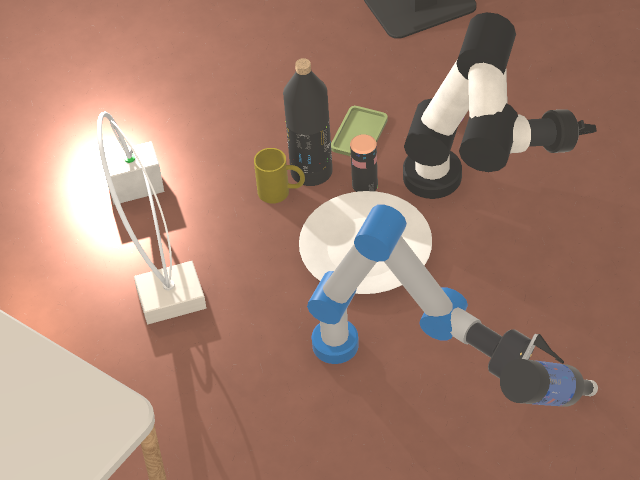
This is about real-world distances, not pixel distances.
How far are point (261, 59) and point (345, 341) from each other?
82.4cm

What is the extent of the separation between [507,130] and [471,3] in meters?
0.778

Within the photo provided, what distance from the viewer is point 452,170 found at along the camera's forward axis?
353.2 centimetres

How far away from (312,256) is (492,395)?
0.475 metres

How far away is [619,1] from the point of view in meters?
3.876

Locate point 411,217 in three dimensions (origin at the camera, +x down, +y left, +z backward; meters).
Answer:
(-0.045, -0.185, -3.483)

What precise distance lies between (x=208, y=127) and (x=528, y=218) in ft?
2.358

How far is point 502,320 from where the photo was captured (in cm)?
332.7

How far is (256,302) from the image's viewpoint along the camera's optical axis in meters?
3.385

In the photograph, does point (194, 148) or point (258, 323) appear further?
point (194, 148)

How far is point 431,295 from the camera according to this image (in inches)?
122.77

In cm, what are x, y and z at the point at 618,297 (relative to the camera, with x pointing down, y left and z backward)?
(11.2, -57.9, -334.9)

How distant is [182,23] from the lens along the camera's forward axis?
12.801 ft

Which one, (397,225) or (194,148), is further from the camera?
(194,148)

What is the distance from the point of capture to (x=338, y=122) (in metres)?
3.682

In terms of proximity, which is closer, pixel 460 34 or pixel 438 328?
pixel 438 328

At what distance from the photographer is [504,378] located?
9.737 feet
